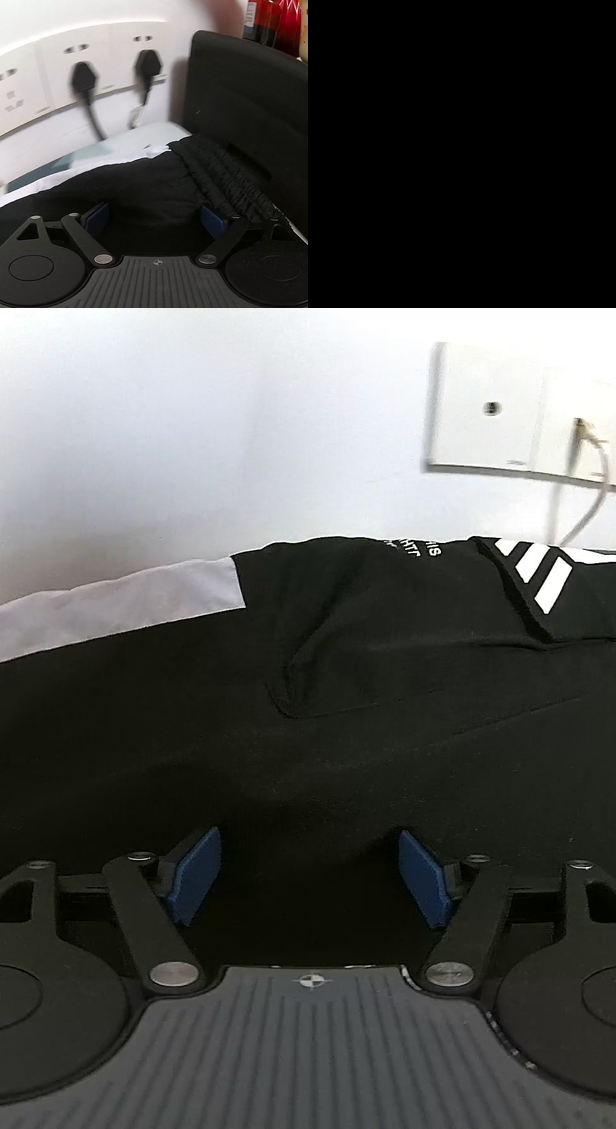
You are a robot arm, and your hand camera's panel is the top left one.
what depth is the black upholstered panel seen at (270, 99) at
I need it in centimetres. Roughly 14.8 centimetres.
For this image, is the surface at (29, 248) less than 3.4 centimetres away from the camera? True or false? False
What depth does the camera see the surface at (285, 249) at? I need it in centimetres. 5.0 centimetres.
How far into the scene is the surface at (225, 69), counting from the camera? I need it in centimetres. The surface at (225, 69) sits about 18.0 centimetres away.
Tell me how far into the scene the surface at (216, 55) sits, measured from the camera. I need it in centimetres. That's 18.1 centimetres.
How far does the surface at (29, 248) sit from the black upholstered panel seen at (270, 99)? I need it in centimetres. About 21.7 centimetres, straight-line.
